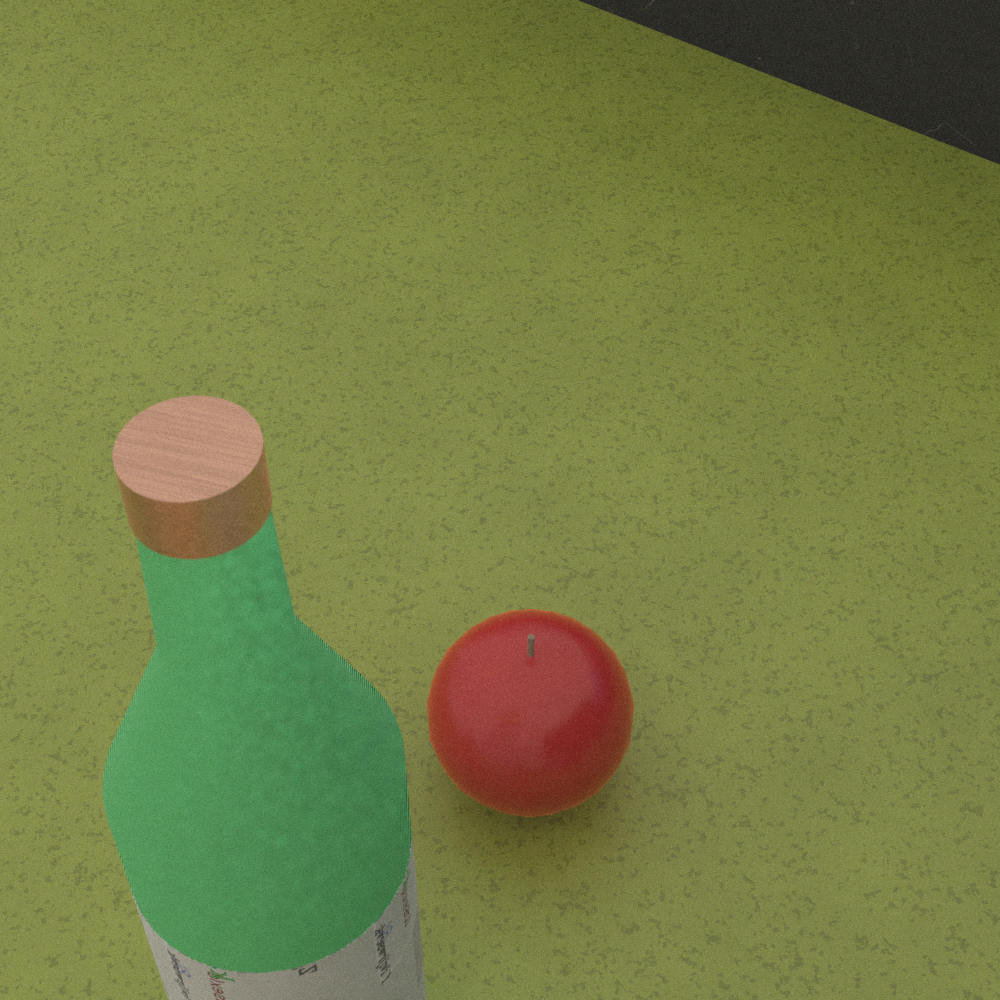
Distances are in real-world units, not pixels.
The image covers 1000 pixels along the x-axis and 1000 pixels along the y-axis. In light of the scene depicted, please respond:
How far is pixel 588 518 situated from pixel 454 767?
0.168 meters

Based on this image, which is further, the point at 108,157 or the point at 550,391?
the point at 108,157

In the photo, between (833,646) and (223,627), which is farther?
(833,646)

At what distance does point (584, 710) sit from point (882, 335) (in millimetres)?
315

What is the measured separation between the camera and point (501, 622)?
0.596 metres

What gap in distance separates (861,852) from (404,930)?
225 mm

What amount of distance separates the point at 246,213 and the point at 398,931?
514 millimetres

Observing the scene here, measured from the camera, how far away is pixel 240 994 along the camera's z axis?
1.388 ft

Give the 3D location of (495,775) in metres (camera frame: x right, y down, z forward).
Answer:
(-0.002, 0.097, 0.576)

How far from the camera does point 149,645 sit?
673 millimetres

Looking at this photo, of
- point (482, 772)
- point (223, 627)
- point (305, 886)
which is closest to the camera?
point (223, 627)

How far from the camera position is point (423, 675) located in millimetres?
661

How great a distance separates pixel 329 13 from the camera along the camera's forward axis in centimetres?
100.0

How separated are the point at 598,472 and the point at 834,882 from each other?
22.1cm

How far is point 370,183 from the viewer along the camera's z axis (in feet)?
2.900

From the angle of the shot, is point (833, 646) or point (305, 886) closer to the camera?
point (305, 886)

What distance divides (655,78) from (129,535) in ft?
1.420

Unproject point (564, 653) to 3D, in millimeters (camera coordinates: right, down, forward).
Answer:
(23, 55, 582)

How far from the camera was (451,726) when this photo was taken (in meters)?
0.581

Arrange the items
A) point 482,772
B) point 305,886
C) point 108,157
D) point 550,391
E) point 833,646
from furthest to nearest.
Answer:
point 108,157 > point 550,391 > point 833,646 > point 482,772 > point 305,886

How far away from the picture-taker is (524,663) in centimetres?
57.8

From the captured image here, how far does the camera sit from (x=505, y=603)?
0.686 m

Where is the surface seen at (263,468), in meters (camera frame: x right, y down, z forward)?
(-0.048, -0.006, 0.330)
